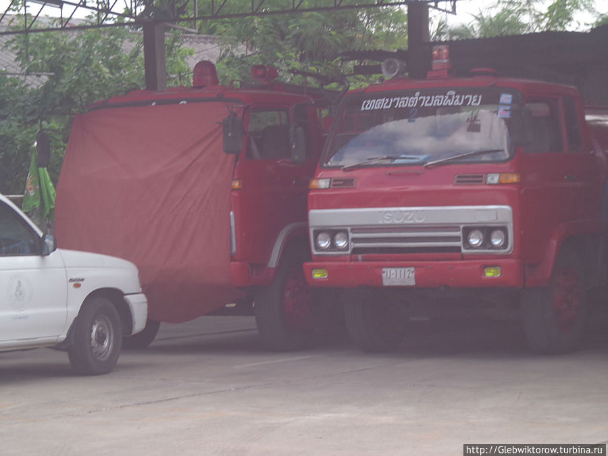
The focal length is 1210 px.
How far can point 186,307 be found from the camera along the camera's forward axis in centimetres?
1298

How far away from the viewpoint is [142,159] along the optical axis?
1340 centimetres

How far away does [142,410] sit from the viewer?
29.6ft

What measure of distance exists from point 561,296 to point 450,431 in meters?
4.63

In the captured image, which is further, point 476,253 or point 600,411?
point 476,253

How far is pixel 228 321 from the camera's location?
728 inches

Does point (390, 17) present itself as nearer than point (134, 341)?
No

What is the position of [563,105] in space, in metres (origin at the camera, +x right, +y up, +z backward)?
(2.66, 1.26, -12.37)

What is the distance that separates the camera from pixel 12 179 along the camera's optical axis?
29.3m

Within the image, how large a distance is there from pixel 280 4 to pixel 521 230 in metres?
28.4

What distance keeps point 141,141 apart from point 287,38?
27.2 meters

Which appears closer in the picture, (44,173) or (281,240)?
(281,240)

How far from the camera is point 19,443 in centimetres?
775

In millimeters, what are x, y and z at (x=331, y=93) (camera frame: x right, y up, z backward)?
(319, 1565, -14070)

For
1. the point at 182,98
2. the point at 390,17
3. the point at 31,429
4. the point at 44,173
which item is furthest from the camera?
the point at 390,17

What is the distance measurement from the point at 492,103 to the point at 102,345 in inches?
174

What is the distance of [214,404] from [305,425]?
1.24 m

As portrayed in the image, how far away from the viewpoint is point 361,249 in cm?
1205

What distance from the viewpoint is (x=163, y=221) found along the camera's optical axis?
1313cm

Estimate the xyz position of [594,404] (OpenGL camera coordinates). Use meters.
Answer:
(2.09, -1.27, -8.70)

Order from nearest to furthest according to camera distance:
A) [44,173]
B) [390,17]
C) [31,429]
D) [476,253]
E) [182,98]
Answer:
[31,429]
[476,253]
[182,98]
[44,173]
[390,17]

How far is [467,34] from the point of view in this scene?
2247 inches

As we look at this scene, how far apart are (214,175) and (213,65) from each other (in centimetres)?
166
